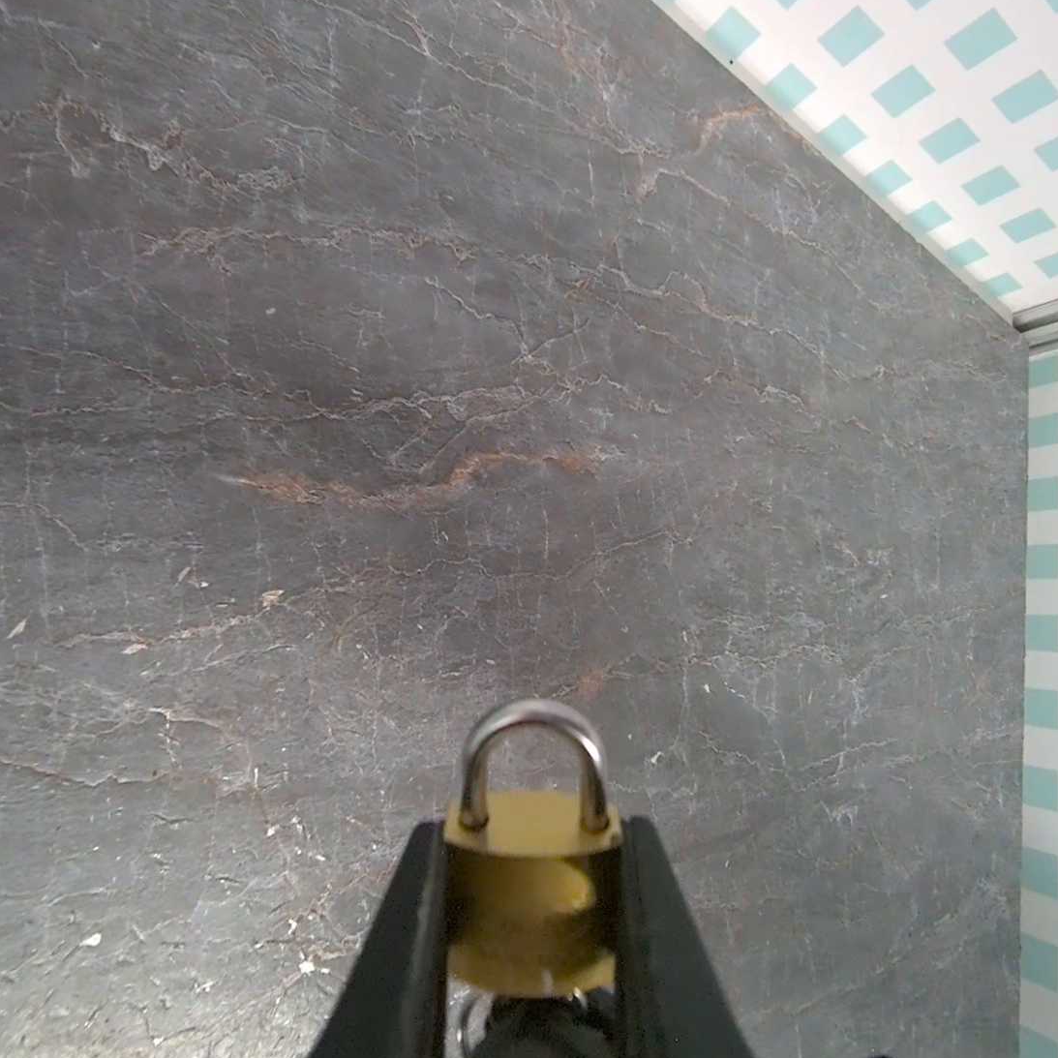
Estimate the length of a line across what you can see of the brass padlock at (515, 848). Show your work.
Actual span ≈ 2.2 cm
Opposite edges: (448, 848), (617, 848)
Span in pixels = 617 - 448 = 169 px
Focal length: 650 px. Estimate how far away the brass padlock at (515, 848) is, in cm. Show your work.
Distance from the camera = focal length * actual span / span in pixels = 650 * 2.2 / 169 = 8.5 cm
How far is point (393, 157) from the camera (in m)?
0.293
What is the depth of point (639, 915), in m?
0.072
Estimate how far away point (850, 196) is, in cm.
47.6
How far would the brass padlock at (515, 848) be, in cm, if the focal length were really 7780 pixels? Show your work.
Distance from the camera = focal length * actual span / span in pixels = 7780 * 2.2 / 169 = 101.3 cm
